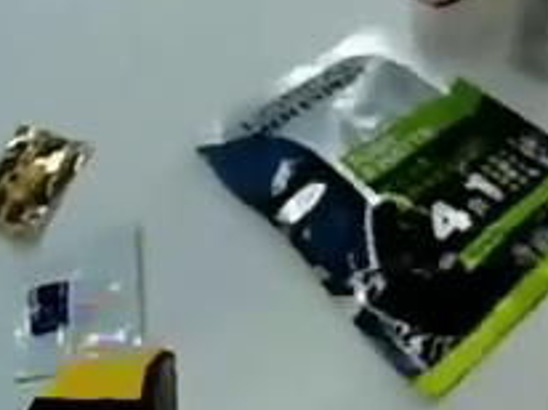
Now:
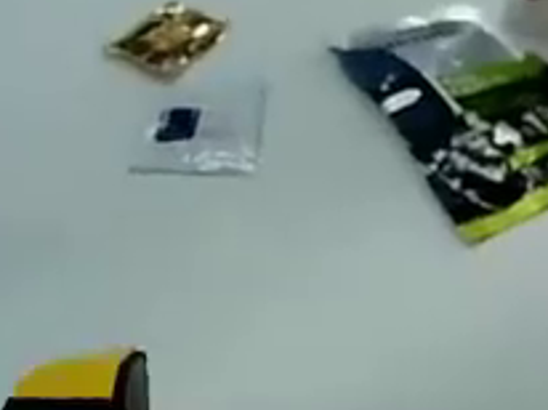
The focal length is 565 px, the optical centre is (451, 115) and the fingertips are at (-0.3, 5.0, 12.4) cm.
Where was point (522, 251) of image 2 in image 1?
[500, 390]
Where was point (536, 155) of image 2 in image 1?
[494, 240]
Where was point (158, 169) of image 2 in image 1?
[41, 375]
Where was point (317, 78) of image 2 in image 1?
[196, 198]
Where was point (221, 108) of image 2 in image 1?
[92, 273]
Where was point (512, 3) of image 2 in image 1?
[420, 19]
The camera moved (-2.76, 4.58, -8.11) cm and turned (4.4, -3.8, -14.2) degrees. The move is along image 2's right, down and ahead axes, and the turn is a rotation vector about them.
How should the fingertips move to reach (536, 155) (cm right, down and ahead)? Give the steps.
Match in image 1: (494, 240)
Lens distortion: small
Without the rotation = (494, 240) rotated by (-4.4, 3.8, 14.2) degrees = (494, 298)
Shift in y = 298 - 155 = 143 px
Pixels from centre = 298 - 115 = 183 px
Depth = (focal length * move down - pixels from centre * move ahead) / shift = (565 * 4.58 - 183 * (-8.11)) / 143 = (2587.7 - (-1484.13)) / 143 = 4071.83 / 143 = 28.5 cm
Right of the camera = (x - centre x) * depth / focal length = (536 - 451) * 28.5 / 565 = 4.3 cm
Down from the camera = (y - centre y) * depth / focal length = (155 - 115) * 28.5 / 565 = 2.0 cm
Offset = (right, down, depth) - fingertips = (4.3, 2.0, 28.5) - (-0.3, 5.0, 12.4) = (4.6, -3.0, 16.1) cm
Between the fingers? no
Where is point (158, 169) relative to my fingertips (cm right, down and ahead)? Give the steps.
Match in image 1: (41, 375)
Lens distortion: too large to triangulate
Estimated depth ≈ 24.2 cm
Right of the camera ≈ -14.0 cm
Down from the camera ≈ 2.5 cm
Offset = (right, down, depth) - fingertips = (-14.0, 2.5, 24.2) - (-0.3, 5.0, 12.4) = (-13.7, -2.5, 11.8) cm
Between the fingers? no
